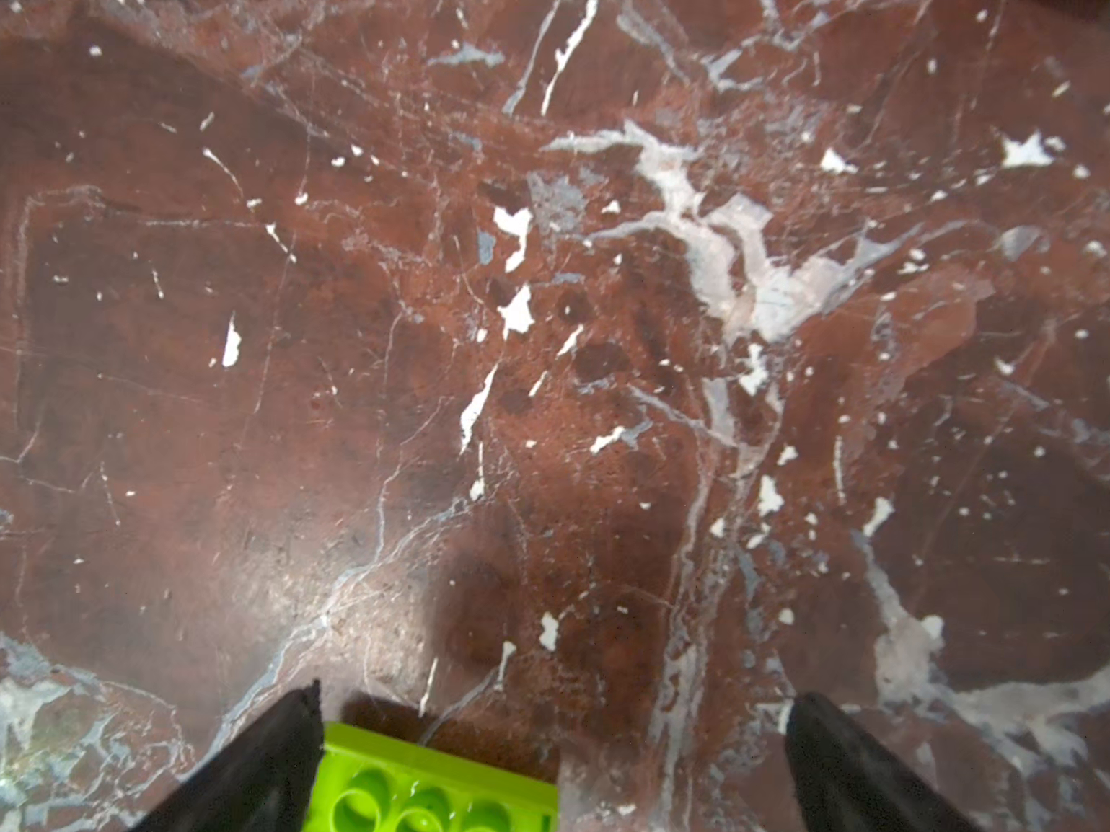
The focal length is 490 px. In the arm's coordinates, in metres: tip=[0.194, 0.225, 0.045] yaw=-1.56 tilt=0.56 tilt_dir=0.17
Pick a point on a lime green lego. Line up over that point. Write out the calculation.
Lime green lego: at (404, 803)
Where the gripper would land: (555, 649)
Offset right in the picture ≈ -0.037 m
Offset up in the picture ≈ -0.033 m
Picture right, in the arm's axes = (cos(yaw), sin(yaw)) = (cos(-1.56), sin(-1.56)) = (0.011, -1.000)
Picture up, in the arm's axes = (-sin(yaw), cos(yaw)) = (1.000, 0.011)
Move = offset right × picture right + offset up × picture up = -0.037 × (0.011, -1.000) + (-0.033) × (1.000, 0.011) = (-0.033, 0.037) m
Target = tip + move = (0.194, 0.225) + (-0.033, 0.037) = (0.161, 0.262) m
Distance to move = √((-0.033)² + 0.037²) = 0.050 m
Lined up already (within 0.02 m)? 0.050 ≥ 0.02, so no
